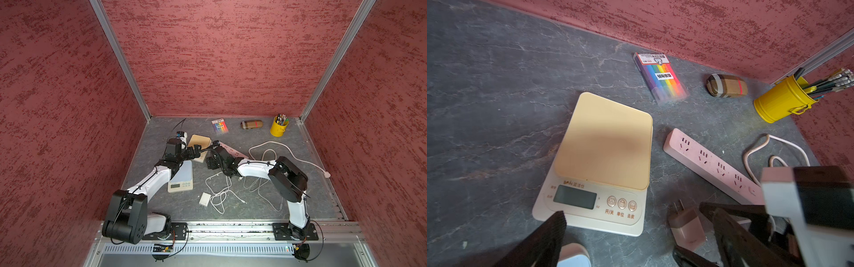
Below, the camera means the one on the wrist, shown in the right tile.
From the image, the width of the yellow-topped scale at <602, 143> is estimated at 12.7cm.
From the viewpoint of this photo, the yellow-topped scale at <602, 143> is 21.2cm away.
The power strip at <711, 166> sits 28.1cm from the camera.
